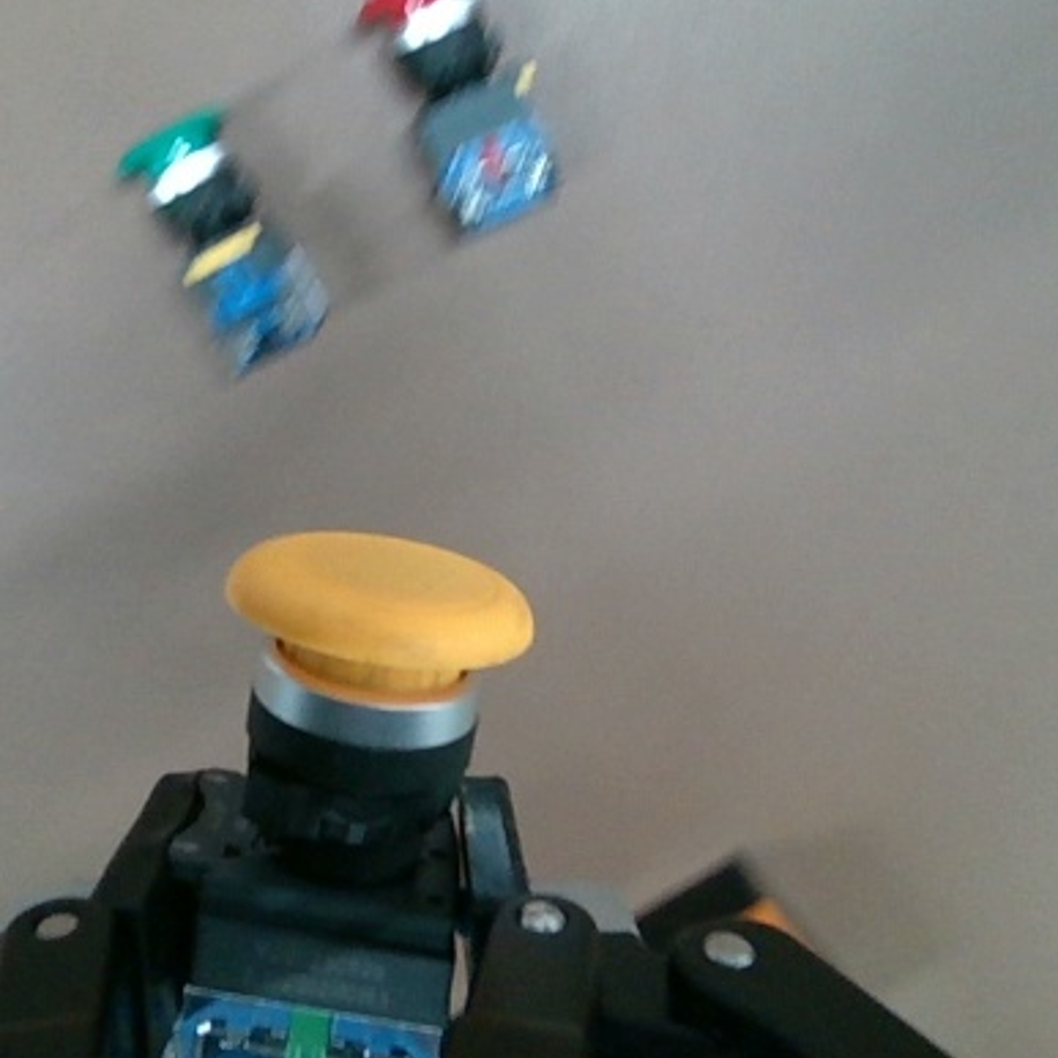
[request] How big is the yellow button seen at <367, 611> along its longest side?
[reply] 1.5 in
